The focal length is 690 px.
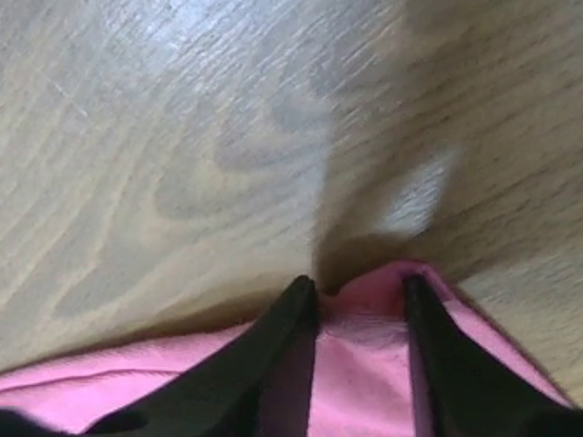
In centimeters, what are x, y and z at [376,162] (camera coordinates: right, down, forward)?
(1.6, -1.1, 13.0)

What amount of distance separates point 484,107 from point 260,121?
1.66 inches

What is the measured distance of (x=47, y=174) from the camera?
0.516 ft

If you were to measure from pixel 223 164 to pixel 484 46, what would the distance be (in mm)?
58

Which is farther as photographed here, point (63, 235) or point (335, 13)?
point (63, 235)

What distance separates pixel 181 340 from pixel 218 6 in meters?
0.097

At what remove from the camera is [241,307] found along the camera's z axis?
170 mm

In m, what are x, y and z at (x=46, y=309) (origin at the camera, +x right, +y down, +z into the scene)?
(-0.065, 0.024, 0.193)

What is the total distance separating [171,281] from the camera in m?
0.170

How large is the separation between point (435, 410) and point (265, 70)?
0.070m

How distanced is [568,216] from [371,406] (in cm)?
7.9

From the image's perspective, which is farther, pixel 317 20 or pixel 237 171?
pixel 237 171

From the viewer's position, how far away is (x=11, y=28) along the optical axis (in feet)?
0.436

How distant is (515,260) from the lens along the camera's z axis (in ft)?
0.446

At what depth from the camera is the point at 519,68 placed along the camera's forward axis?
4.27 inches

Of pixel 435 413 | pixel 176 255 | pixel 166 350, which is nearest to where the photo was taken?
pixel 435 413

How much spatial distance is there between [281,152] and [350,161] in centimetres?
1.4

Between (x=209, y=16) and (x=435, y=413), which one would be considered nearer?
(x=435, y=413)

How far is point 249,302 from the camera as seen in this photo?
16.8cm

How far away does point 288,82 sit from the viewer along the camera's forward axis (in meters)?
0.123

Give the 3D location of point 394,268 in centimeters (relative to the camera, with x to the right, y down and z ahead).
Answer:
(2.2, 1.1, 14.6)

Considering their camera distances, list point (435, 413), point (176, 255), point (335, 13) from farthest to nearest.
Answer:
1. point (176, 255)
2. point (335, 13)
3. point (435, 413)

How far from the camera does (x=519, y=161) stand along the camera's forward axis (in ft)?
0.394
